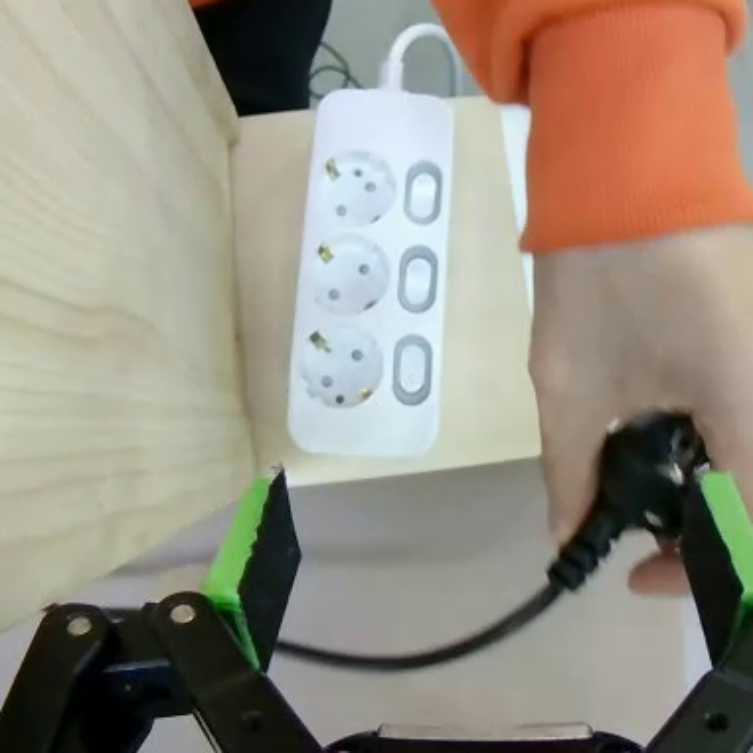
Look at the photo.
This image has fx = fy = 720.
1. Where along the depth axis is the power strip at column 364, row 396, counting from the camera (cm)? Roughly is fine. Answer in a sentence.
Relative to the camera, the power strip at column 364, row 396 sits at a depth of 31 cm.
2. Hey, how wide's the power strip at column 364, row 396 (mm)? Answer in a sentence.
Measured across, the power strip at column 364, row 396 comes to 67 mm.
